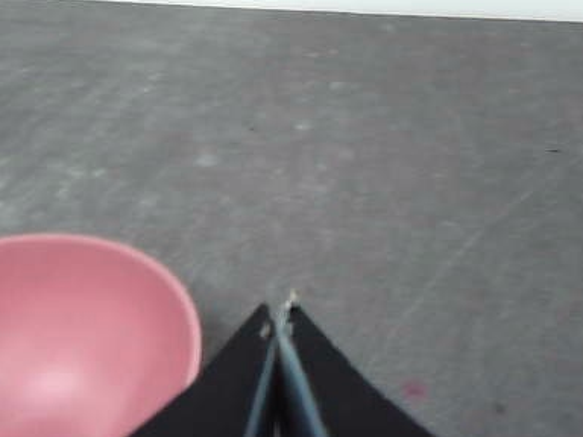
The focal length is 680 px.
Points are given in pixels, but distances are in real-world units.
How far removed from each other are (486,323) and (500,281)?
3.6 centimetres

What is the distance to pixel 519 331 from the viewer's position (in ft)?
1.16

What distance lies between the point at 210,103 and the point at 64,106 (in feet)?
0.40

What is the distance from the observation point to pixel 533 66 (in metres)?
0.63

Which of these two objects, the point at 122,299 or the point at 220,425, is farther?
the point at 122,299

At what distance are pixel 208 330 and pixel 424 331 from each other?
11.0 cm

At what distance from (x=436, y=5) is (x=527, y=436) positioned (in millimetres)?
556

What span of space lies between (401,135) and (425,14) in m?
0.29

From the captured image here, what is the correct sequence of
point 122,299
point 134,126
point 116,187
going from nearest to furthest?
point 122,299 < point 116,187 < point 134,126

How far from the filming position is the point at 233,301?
373mm

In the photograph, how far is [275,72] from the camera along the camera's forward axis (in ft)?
2.05

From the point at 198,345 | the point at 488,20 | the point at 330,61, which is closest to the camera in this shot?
the point at 198,345

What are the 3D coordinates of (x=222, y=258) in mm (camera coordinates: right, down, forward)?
(-41, 24, 402)

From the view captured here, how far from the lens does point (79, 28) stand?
720 mm

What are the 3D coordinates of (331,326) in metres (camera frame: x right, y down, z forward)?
(0.021, 0.056, 0.356)

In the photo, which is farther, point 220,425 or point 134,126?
point 134,126

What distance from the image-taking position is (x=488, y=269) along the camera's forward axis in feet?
1.29

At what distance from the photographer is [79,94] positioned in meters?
0.59

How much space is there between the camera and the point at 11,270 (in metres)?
0.30

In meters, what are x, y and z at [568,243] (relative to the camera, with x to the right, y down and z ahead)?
(0.164, 0.015, 0.412)

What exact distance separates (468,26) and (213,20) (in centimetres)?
27.3

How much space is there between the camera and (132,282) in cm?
28.9
